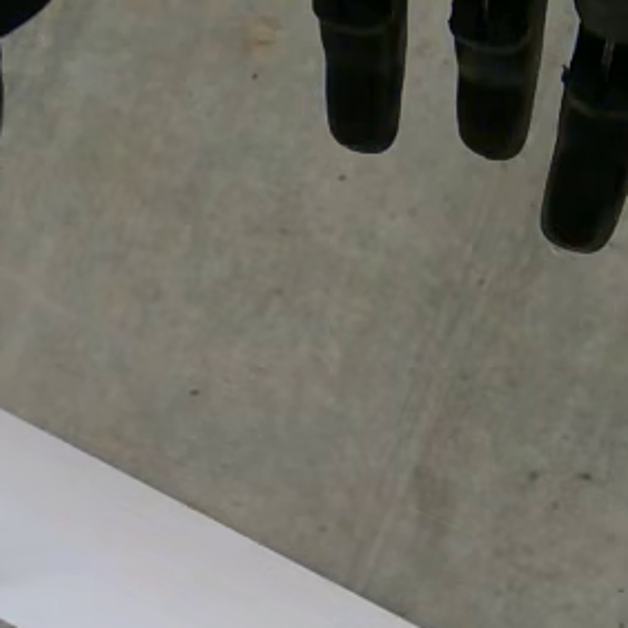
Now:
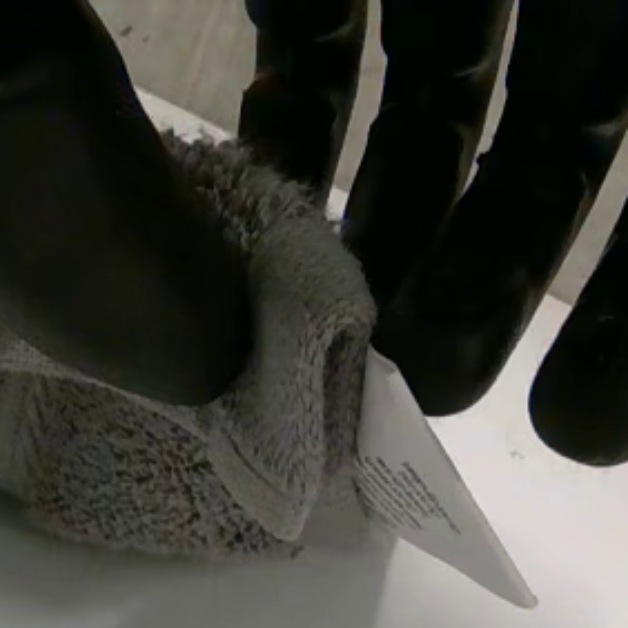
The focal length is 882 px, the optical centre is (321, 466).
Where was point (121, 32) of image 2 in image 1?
[298, 521]
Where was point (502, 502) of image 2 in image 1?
out of view
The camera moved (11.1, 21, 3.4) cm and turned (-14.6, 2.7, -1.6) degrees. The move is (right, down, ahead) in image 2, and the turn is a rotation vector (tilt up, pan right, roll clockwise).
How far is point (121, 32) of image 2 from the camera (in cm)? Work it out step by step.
Match in image 1: (298, 521)
Lens distortion: small
With the camera's turn undone = (298, 521) rotated by (14.6, -2.7, 1.6) degrees = (257, 293)
Parallax in y = 293 - 32 = 261 px
Pixels from centre = 293 - 466 = -173 px
Depth = (focal length × move down - pixels from centre × move ahead) / parallax = (882 × 21 - (-173) × 3.4) / 261 = (18522 - (-588.2)) / 261 = 19110.2 / 261 = 73.2 cm
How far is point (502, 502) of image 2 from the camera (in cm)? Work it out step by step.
Match in image 1: out of view, so can't triangulate
Depth by eye ≈ 27.7 cm
